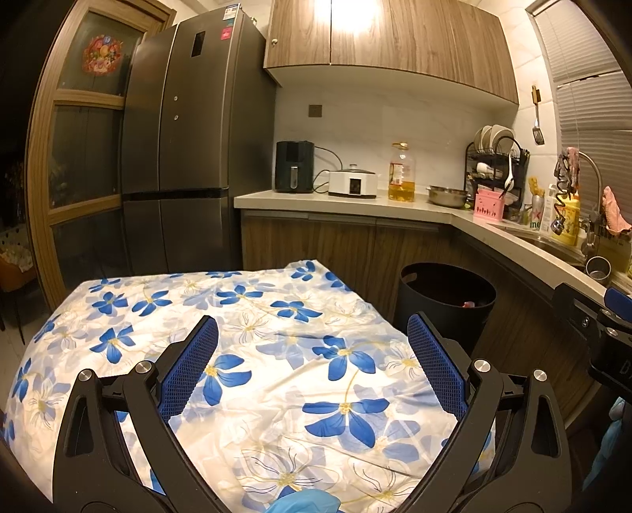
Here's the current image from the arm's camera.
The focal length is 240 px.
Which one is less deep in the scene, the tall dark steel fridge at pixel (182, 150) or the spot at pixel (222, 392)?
the spot at pixel (222, 392)
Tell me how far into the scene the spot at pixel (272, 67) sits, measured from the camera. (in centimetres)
about 101.7 centimetres
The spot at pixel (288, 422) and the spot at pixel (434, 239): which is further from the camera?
the spot at pixel (434, 239)
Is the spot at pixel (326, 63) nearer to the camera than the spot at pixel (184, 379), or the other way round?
the spot at pixel (184, 379)
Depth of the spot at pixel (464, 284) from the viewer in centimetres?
about 50.9 centimetres
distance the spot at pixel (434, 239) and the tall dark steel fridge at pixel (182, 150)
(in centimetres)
about 119.2 centimetres
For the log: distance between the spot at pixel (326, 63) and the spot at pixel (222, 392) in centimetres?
about 138.5 centimetres
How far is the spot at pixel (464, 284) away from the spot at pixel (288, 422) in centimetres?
about 50.6 centimetres
